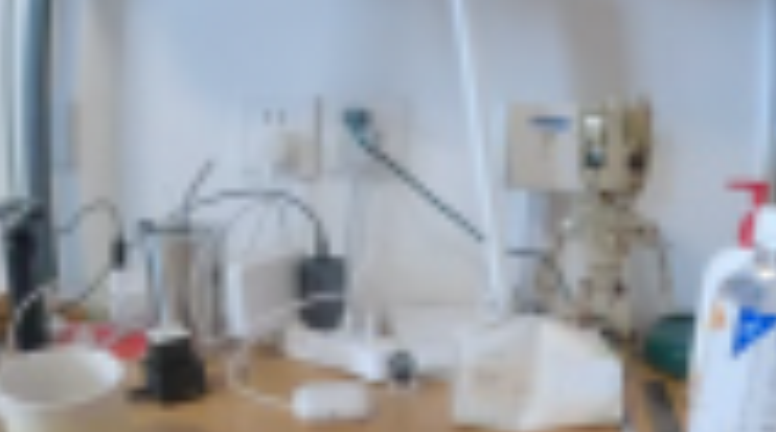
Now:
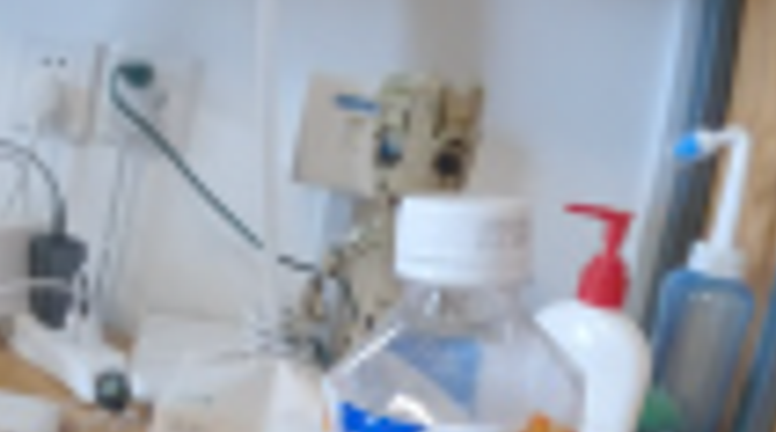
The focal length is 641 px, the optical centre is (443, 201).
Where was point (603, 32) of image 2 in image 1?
[714, 38]
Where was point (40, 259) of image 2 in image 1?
[310, 278]
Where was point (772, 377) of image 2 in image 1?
out of view
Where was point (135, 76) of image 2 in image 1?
[355, 121]
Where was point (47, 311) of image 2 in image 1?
[319, 318]
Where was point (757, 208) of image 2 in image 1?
out of view
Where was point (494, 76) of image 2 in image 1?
[638, 85]
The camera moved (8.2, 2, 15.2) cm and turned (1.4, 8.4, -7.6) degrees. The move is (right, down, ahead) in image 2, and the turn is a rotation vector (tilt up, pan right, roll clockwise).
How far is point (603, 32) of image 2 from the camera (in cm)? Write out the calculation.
In image 1: (714, 38)
Lens distortion: too large to triangulate
Estimated depth ≈ 54.2 cm
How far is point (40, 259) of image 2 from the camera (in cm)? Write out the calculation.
In image 1: (310, 278)
Lens distortion: too large to triangulate
Estimated depth ≈ 40.0 cm
